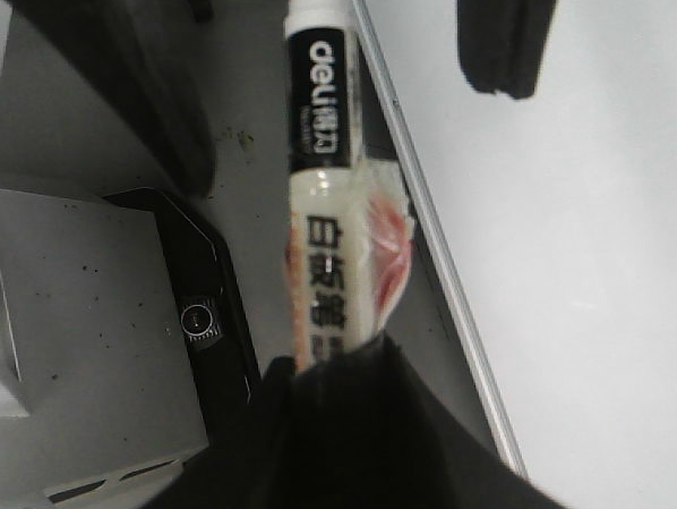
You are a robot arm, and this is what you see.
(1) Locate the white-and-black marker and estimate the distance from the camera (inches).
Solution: (325, 157), 4.3 in
